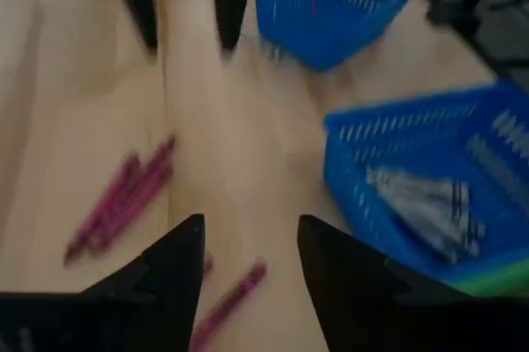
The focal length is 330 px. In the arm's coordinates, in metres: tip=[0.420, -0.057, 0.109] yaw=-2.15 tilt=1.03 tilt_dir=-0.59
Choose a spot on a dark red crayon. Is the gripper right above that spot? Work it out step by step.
Dark red crayon: pixel (210, 325)
Where the gripper would land: (239, 318)
Error right in the image ≈ -0.018 m
Error up in the image ≈ -0.004 m
Image right, in the arm's axes = (cos(yaw), sin(yaw)) = (cos(-2.15), sin(-2.15)) = (-0.547, -0.837)
Image up, in the arm's axes = (-sin(yaw), cos(yaw)) = (0.837, -0.547)
Move = error right × image right + error up × image up = -0.018 × (-0.547, -0.837) + (-0.004) × (0.837, -0.547) = (0.006, 0.017) m
Goal = tip + move = (0.420, -0.057) + (0.006, 0.017) = (0.426, -0.040) m
Distance to move = √(0.006² + 0.017²) = 0.018 m
Lined up (within 0.02 m)? 0.018 < 0.02, so yes
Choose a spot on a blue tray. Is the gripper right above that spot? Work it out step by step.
Blue tray: pixel (460, 135)
Where the gripper would land: (239, 318)
Error right in the image ≈ 0.181 m
Error up in the image ≈ 0.134 m
Image right, in the arm's axes = (cos(yaw), sin(yaw)) = (cos(-2.15), sin(-2.15)) = (-0.547, -0.837)
Image up, in the arm's axes = (-sin(yaw), cos(yaw)) = (0.837, -0.547)
Move = error right × image right + error up × image up = 0.181 × (-0.547, -0.837) + 0.134 × (0.837, -0.547) = (0.013, -0.225) m
Goal = tip + move = (0.420, -0.057) + (0.013, -0.225) = (0.433, -0.282) m
Distance to move = √(0.013² + (-0.225)²) = 0.225 m
Lined up (within 0.02 m)? 0.225 ≥ 0.02, so no
